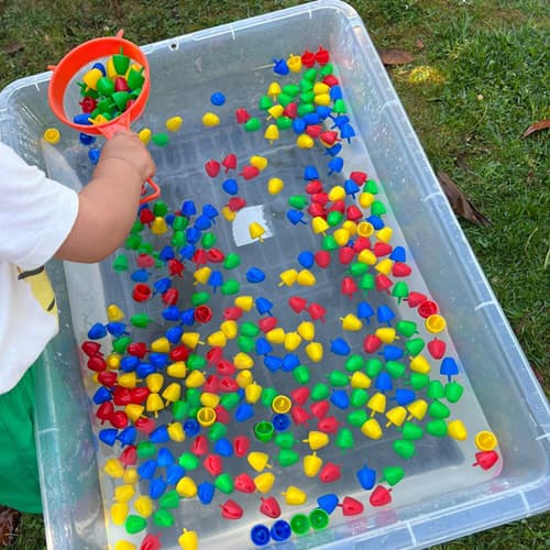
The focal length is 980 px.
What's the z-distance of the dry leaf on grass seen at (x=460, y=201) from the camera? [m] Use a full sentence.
The dry leaf on grass seen at (x=460, y=201) is at a depth of 1.231 m.
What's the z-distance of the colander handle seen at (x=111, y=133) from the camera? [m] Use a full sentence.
The colander handle seen at (x=111, y=133) is at a depth of 1.060 m.
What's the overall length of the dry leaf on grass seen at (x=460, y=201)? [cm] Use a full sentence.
In real life, the dry leaf on grass seen at (x=460, y=201) is about 8.6 cm long.
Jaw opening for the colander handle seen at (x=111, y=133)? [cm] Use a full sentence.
Side to side, the width of the colander handle seen at (x=111, y=133) is about 2.6 cm.
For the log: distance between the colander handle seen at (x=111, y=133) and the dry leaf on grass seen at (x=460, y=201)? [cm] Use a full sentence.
The real-world distance between the colander handle seen at (x=111, y=133) and the dry leaf on grass seen at (x=460, y=201) is approximately 44.9 cm.
